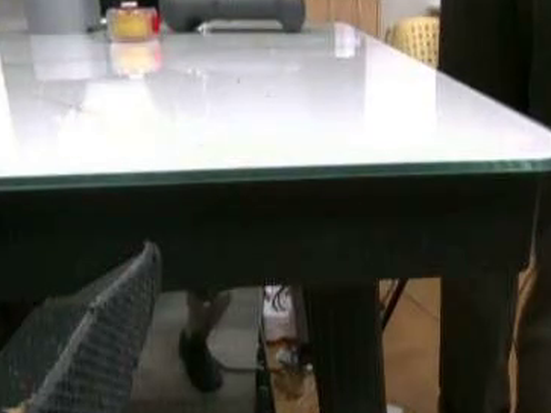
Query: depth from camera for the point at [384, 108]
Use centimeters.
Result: About 28.9 centimeters from the camera.
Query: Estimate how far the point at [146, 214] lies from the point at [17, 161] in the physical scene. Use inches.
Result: Somewhere around 2.3 inches.
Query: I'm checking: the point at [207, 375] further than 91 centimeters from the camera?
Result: Yes.
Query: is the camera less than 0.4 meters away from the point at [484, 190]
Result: Yes.
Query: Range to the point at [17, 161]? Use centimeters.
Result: About 21.6 centimeters from the camera.
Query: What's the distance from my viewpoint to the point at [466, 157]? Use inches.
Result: The camera is 8.1 inches from the point at [466, 157].
